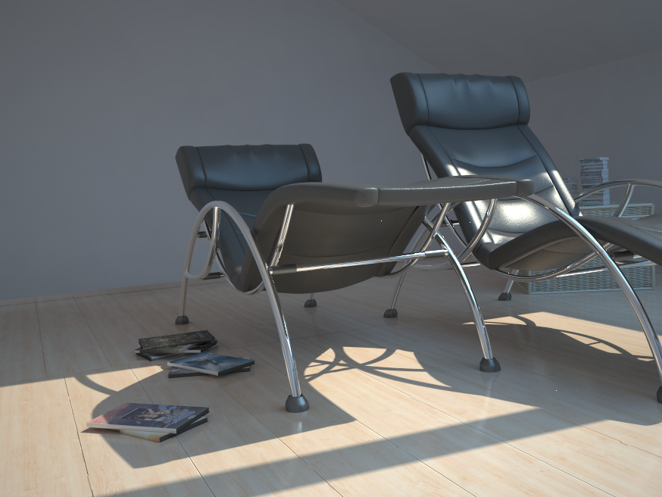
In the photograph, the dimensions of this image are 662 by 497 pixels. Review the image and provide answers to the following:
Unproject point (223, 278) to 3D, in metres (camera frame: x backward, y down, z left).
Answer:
(-5.37, 0.24, 0.86)

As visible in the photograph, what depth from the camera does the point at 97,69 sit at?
4.90 meters

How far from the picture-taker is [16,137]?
4.71 meters

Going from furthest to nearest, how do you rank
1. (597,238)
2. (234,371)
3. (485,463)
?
(234,371) > (597,238) > (485,463)

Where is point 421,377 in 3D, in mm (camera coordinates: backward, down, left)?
(-2407, 464, -326)

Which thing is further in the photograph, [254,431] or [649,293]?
[649,293]

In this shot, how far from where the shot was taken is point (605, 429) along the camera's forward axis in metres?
1.81

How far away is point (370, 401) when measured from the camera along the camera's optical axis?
218 cm

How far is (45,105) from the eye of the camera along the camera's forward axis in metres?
4.77

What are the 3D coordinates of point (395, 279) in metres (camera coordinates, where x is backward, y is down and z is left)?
(-4.98, 0.23, -0.48)

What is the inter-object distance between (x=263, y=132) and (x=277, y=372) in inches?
126

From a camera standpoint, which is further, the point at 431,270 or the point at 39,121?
the point at 39,121

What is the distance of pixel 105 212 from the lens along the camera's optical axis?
498cm

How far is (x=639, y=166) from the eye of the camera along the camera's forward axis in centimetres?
465

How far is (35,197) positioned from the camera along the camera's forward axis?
479 cm

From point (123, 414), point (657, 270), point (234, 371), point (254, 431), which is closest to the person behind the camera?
point (254, 431)

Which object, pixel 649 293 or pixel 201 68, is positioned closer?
pixel 649 293

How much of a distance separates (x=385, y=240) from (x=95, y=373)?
1291 mm

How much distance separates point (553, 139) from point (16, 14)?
409 centimetres

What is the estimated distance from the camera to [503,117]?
11.3 ft

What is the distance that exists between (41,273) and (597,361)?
385 cm

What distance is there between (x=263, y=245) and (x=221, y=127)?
2997mm

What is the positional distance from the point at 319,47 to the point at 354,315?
283 centimetres
